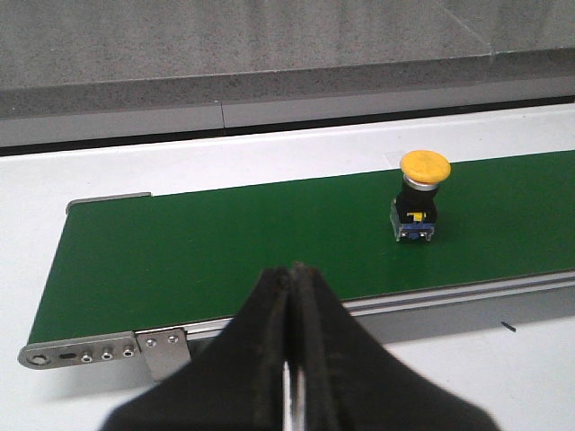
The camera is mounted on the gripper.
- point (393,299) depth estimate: 342 millimetres
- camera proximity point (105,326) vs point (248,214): Point (105,326)
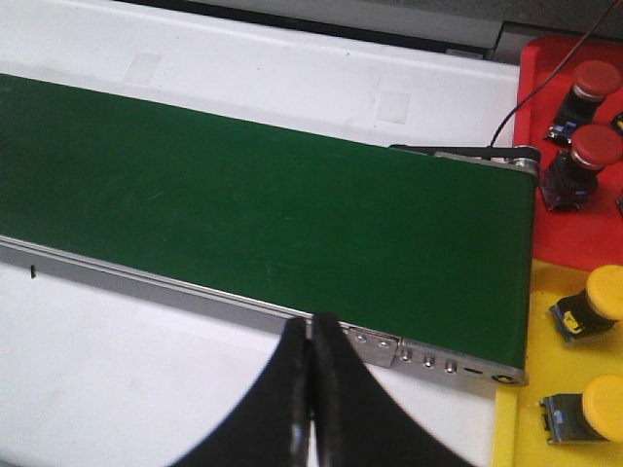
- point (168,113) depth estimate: 406 millimetres
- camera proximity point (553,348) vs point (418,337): Point (418,337)
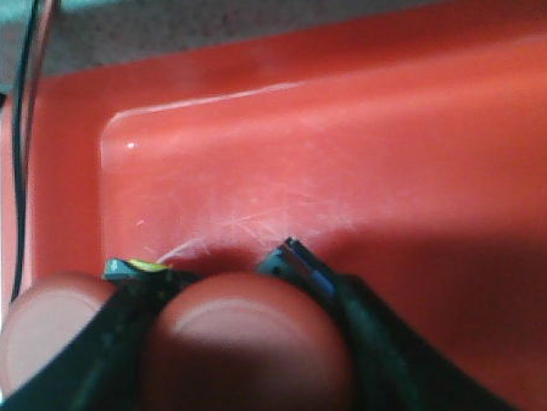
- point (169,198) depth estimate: 221 millimetres
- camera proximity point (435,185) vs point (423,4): Point (423,4)
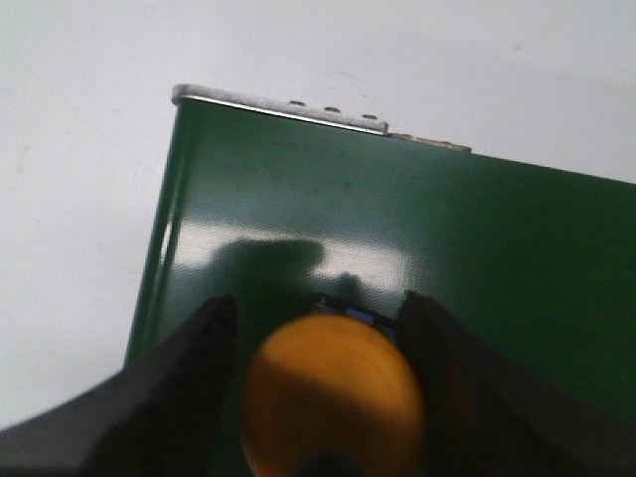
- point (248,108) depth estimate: 180 millimetres
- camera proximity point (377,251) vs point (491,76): Point (377,251)
